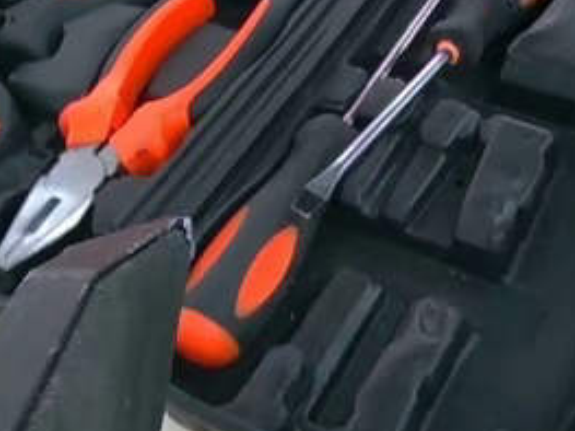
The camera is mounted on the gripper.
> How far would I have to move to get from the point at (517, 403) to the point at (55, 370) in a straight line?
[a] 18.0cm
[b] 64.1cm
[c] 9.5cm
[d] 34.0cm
a
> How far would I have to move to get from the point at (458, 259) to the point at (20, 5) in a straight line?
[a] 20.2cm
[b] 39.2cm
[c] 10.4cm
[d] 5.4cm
a
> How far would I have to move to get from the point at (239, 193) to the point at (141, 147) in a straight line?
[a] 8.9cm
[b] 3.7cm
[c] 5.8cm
b
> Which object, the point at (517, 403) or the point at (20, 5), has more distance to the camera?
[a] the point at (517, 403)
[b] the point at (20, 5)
b
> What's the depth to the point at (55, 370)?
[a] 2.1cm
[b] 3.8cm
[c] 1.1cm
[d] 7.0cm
d
